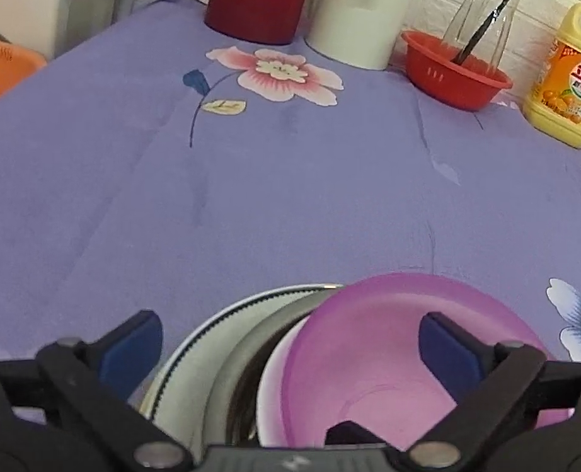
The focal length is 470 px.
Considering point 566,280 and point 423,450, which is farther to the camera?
point 566,280

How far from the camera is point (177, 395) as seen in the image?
15.6cm

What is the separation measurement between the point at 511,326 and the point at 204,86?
1.217 feet

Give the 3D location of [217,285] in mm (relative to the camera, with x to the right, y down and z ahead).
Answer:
(-40, 27, 256)

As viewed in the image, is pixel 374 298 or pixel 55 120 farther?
pixel 55 120

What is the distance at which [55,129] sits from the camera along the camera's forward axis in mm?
315

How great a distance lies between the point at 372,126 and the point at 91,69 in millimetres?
293

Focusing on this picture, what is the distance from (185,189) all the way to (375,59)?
0.437 metres

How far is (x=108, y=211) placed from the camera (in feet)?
0.894

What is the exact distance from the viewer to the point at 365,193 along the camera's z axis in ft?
1.226

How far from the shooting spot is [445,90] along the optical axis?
0.619 meters

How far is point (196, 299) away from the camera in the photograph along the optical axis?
0.801 ft

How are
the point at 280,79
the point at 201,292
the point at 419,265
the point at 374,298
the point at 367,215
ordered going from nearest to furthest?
the point at 374,298 < the point at 201,292 < the point at 419,265 < the point at 367,215 < the point at 280,79

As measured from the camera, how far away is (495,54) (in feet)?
1.984

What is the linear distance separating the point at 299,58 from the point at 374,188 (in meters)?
0.277

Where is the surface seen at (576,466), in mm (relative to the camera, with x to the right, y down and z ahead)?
(40, 34, 52)

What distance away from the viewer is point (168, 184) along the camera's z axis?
31.0 centimetres

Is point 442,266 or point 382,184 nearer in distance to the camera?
point 442,266

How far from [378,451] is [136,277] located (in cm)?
20.4

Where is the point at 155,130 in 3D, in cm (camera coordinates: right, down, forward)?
(-10.6, -8.2, 35.4)

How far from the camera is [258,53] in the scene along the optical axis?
56.5 centimetres

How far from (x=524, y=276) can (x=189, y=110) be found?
0.316 metres

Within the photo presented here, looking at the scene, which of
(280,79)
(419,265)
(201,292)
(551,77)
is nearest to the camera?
(201,292)
